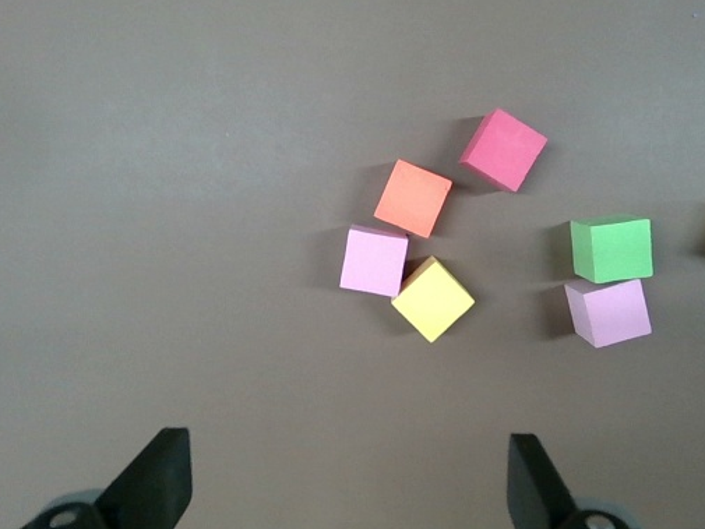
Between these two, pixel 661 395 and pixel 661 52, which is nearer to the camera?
pixel 661 52

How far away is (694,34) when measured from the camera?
21.75 inches

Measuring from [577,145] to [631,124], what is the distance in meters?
0.063

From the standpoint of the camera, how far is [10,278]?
0.637m

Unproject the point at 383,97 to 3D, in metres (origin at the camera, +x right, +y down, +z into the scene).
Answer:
(0.034, -0.182, 0.583)

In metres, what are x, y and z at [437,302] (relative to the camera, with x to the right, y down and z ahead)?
(0.087, 0.038, 0.551)

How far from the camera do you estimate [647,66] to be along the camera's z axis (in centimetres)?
56.1

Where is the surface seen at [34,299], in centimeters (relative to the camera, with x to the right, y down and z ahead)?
(-36.4, 4.0, 63.9)

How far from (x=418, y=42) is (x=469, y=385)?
38.8cm

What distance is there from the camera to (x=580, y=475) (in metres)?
0.631

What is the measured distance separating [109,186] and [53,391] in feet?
0.828

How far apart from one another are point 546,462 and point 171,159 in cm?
56.1

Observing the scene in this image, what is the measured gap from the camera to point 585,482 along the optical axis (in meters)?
0.631

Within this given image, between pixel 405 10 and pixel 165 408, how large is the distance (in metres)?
0.525

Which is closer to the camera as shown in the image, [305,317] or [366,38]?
[366,38]

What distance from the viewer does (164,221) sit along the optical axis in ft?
2.022

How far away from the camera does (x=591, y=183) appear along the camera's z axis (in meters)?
0.583

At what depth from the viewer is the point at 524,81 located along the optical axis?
571 millimetres

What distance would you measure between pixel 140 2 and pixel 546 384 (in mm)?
618

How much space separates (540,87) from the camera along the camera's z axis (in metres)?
0.571

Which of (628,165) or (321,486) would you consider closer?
(628,165)
